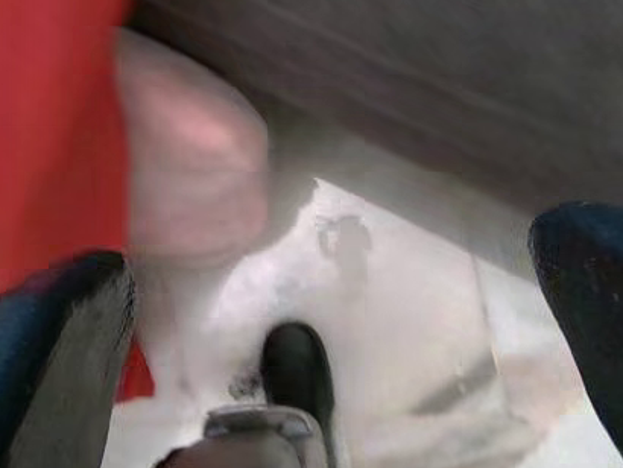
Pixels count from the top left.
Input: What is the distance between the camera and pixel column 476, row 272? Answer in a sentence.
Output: Pixel column 476, row 272 sits about 62.7 centimeters away.
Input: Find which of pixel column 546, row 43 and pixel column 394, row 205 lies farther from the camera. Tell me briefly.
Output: Looks like pixel column 394, row 205.
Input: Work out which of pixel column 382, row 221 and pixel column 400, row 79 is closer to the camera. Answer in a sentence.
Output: I'd say pixel column 400, row 79.
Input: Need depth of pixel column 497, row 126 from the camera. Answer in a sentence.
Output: The camera is 28.0 centimeters from pixel column 497, row 126.
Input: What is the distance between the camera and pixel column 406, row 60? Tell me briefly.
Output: Roughly 25.8 centimeters.
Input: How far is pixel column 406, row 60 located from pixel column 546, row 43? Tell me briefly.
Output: About 5.5 centimeters.
